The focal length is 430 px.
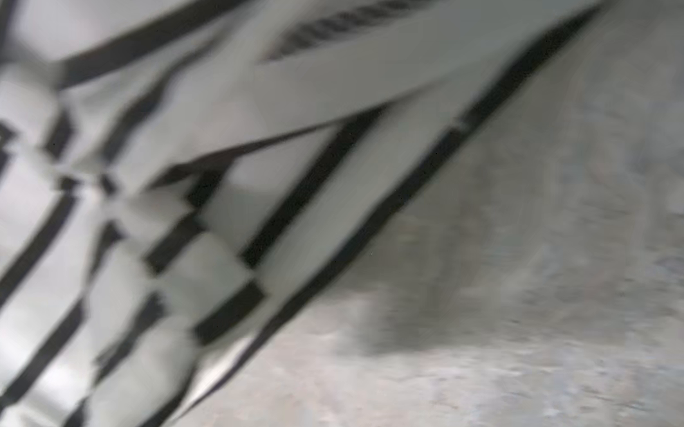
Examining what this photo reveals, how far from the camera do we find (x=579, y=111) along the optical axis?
0.093 metres

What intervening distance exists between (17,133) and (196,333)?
0.195 feet

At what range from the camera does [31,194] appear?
0.308 ft

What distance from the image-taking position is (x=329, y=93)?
0.283ft

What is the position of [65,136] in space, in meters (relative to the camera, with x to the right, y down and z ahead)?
(-0.061, -0.016, 0.086)

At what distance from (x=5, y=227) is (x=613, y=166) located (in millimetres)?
138

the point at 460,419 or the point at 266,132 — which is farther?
the point at 460,419

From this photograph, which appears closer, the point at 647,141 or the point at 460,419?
the point at 647,141

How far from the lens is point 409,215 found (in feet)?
0.330

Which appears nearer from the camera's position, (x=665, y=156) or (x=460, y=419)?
(x=665, y=156)

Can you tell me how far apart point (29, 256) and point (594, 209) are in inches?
5.21

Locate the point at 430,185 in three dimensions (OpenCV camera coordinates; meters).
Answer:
(0.017, -0.005, 0.098)

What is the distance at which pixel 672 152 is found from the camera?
0.097 m

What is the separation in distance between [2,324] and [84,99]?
0.243 feet

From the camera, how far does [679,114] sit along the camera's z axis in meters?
0.094

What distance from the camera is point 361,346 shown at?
0.115m

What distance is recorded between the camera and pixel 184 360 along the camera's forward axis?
0.083 meters

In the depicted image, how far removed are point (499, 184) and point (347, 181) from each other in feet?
0.100

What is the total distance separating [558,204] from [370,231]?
37 mm

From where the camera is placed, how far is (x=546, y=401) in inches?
4.80

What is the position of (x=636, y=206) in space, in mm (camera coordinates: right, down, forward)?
(56, -1, 101)
